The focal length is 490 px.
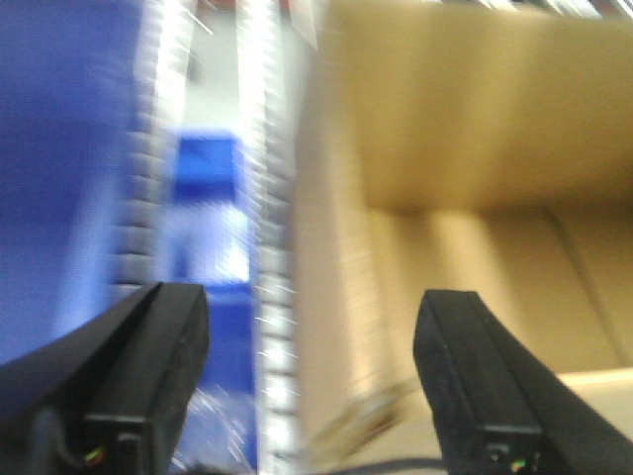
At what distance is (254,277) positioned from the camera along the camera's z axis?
0.488m

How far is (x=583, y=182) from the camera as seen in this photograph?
508 mm

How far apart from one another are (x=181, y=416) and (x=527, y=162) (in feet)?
1.487

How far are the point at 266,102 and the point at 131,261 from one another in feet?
0.965

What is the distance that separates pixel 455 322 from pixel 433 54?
1.043ft

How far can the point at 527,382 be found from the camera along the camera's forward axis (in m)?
0.084

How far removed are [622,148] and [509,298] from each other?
0.581ft

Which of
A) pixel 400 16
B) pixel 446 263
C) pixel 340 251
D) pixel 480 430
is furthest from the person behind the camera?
pixel 446 263

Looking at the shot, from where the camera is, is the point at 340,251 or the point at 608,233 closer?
the point at 340,251

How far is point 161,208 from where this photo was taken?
53.3 centimetres

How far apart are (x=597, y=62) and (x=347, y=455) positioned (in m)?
0.356

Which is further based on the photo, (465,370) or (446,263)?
(446,263)

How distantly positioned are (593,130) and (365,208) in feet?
0.728

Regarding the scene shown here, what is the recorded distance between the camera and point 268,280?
0.477 meters

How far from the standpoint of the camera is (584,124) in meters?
0.441

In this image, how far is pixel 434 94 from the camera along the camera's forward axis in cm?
40.5

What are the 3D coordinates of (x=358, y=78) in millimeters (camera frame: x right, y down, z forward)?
(43, -109, 389)

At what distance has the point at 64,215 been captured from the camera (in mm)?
498

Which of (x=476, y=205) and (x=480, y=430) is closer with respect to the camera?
(x=480, y=430)

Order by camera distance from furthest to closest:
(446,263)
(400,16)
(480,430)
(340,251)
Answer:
(446,263) > (400,16) > (340,251) > (480,430)

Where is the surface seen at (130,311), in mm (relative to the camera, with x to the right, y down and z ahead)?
(-35, 19, 99)

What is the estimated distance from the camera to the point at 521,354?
0.301 feet

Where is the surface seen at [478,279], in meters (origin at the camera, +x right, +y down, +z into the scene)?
(0.170, 0.062, 0.480)
